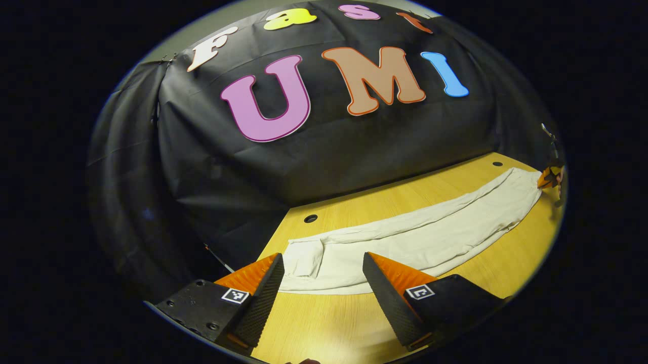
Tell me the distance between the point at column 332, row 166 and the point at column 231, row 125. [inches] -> ~15.4 inches
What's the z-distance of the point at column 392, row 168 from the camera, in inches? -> ~21.5 inches
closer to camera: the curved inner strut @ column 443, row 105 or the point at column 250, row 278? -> no curved inner strut in this image
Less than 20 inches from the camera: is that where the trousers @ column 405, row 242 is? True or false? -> true
